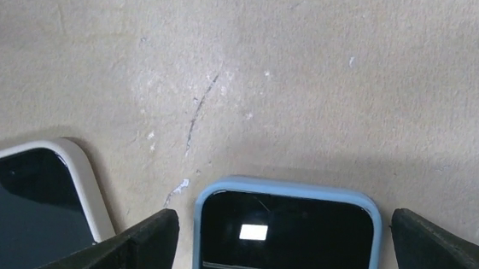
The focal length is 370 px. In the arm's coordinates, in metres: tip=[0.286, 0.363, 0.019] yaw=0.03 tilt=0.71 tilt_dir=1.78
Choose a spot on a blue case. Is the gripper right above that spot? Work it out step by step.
Blue case: pixel (295, 189)
Spot straight below the gripper: (284, 217)
Offset right in the picture ≈ 0.005 m
Offset up in the picture ≈ 0.013 m
Picture right, in the arm's axes = (cos(yaw), sin(yaw)) = (cos(0.03), sin(0.03)) = (1.000, 0.030)
Picture up, in the arm's axes = (-sin(yaw), cos(yaw)) = (-0.030, 1.000)
Move = offset right × picture right + offset up × picture up = 0.005 × (1.000, 0.030) + 0.013 × (-0.030, 1.000) = (0.005, 0.013) m
New position = tip + move = (0.286, 0.363) + (0.005, 0.013) = (0.291, 0.376) m
Length of the move = √(0.005² + 0.013²) = 0.014 m
Lined up (within 0.02 m)? 0.014 < 0.02, so yes
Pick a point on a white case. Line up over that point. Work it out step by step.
White case: pixel (14, 212)
Spot straight below the gripper: (284, 217)
Offset right in the picture ≈ -0.117 m
Offset up in the picture ≈ 0.000 m
Picture right, in the arm's axes = (cos(yaw), sin(yaw)) = (cos(0.03), sin(0.03)) = (1.000, 0.030)
Picture up, in the arm's axes = (-sin(yaw), cos(yaw)) = (-0.030, 1.000)
Move = offset right × picture right + offset up × picture up = -0.117 × (1.000, 0.030) + 0.000 × (-0.030, 1.000) = (-0.117, -0.004) m
New position = tip + move = (0.286, 0.363) + (-0.117, -0.004) = (0.169, 0.359) m
Length of the move = √((-0.117)² + (-0.004)²) = 0.117 m
Already lined up (within 0.02 m)? 0.117 ≥ 0.02, so no
